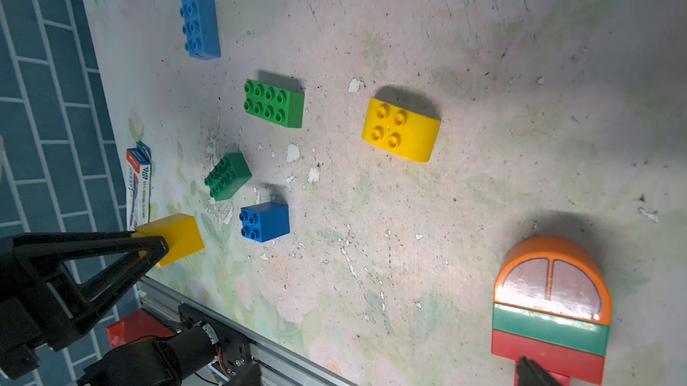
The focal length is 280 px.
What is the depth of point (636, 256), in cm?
17.1
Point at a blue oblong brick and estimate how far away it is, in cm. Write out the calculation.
Pixel: (199, 22)
Endpoints: (184, 23), (216, 19)
Size in the image = √((216 − 184)² + (23 − 19)²) = 32 px
True size ≈ 3.7 cm
Depth = focal length × true size / size in the image = 280 × 3.7 / 32 = 32.4 cm
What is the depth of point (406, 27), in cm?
21.3
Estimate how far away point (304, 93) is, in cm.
27.7
